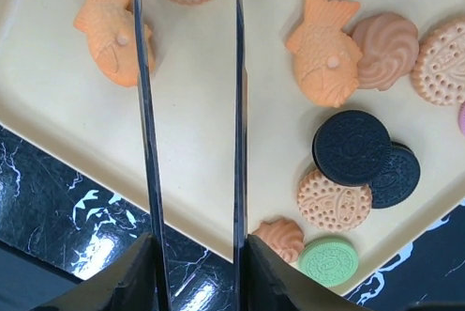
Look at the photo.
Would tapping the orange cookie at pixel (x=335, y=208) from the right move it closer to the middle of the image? yes
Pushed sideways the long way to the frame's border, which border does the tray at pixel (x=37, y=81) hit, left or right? right
